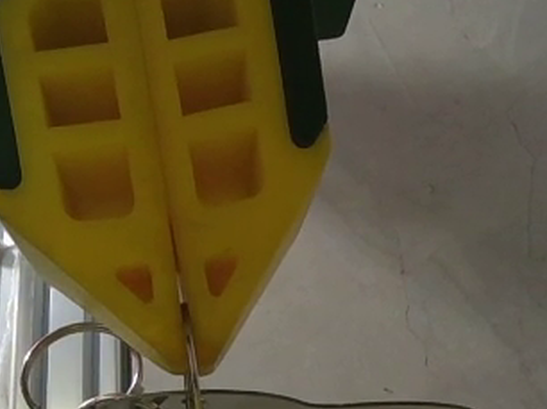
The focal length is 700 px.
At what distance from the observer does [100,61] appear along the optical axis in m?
0.098

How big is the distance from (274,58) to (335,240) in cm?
30.2

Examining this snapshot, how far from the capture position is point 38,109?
96mm

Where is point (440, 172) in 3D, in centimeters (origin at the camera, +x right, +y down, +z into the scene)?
(9.4, -1.8, 41.6)

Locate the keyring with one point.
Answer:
[193,365]

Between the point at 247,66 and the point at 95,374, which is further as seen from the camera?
the point at 95,374

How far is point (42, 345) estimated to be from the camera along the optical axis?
35.7 cm

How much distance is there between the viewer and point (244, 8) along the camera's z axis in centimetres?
10.3

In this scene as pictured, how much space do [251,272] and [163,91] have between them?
2.9 centimetres

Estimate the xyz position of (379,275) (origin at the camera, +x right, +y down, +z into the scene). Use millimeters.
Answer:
(57, 39, 388)

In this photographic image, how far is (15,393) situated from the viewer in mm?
365

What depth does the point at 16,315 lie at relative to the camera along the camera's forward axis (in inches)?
15.17

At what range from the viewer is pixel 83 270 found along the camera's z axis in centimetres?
9.6

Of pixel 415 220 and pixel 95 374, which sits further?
pixel 415 220

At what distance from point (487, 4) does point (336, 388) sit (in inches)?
10.49

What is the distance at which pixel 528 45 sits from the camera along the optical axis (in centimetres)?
45.3

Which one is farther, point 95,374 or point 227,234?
point 95,374

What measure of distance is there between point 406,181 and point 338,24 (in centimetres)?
25.8
